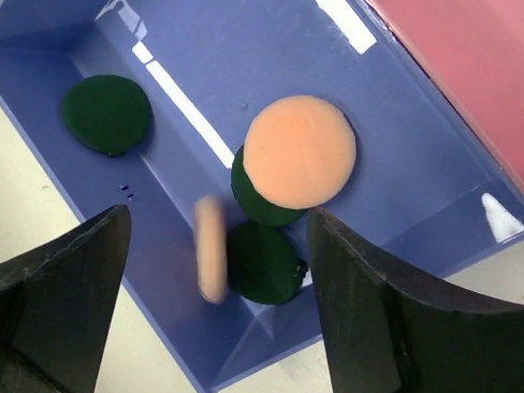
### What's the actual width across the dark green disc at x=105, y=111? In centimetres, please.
5.0

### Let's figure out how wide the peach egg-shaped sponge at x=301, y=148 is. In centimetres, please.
5.7

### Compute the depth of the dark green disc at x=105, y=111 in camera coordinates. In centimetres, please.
25.3

